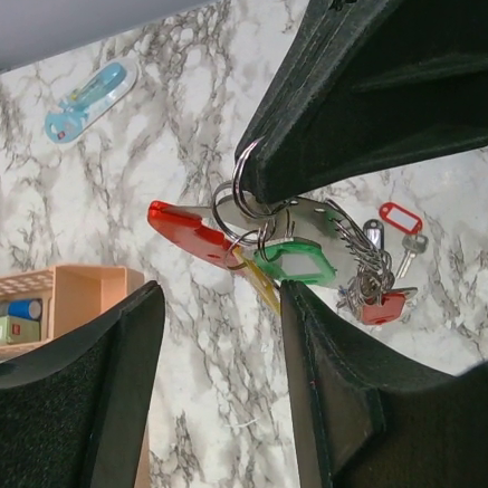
Q: In a depth map from this camera where larger values mean farther, would the green tag @ (297, 259) have a larger value than the silver key @ (413, 242)?
A: no
Q: Where should a robot be, right or left of the red tag @ (401, 219), to pull it away from the side edge of the picture it's nearest?
A: left
Q: If this photo were mirrored left-to-right, would the red tag @ (401, 219) then appear to the right of the yellow tag @ (259, 280)?
A: no
Q: If the silver key @ (413, 242) should be pushed toward the yellow tag @ (259, 280), do the fingers go on its right or left side in the camera image?
A: right
Q: Suppose the silver key @ (413, 242) is pushed on its left side, camera view. Does it slide toward the green tag @ (297, 259)?
A: no
Q: In a camera frame with z pointing forward, is the z-offset from the green tag @ (297, 259) to the silver key @ (413, 242) positive or negative?
A: positive
